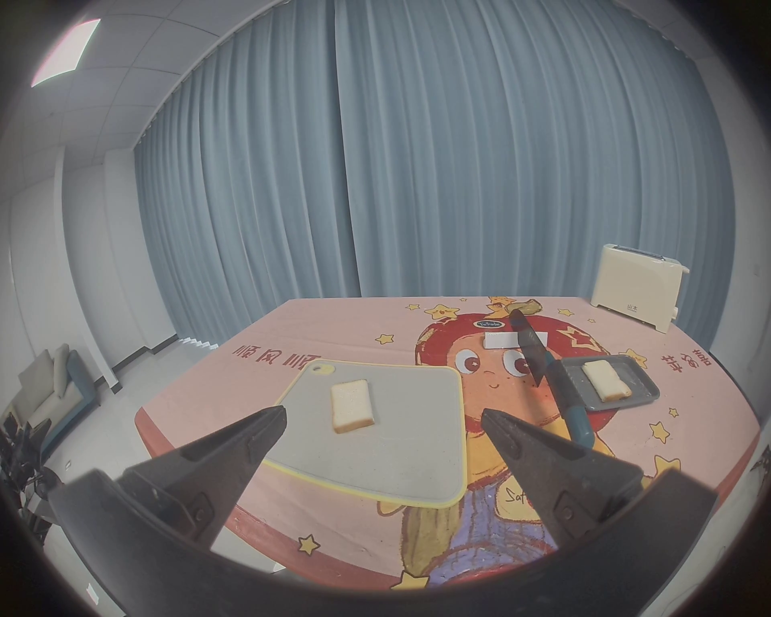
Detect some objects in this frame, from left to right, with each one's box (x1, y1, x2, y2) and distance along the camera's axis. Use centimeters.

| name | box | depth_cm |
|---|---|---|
| grey cutting board | [266, 360, 467, 508] | 19.0 |
| white bread slice | [330, 379, 374, 433] | 24.2 |

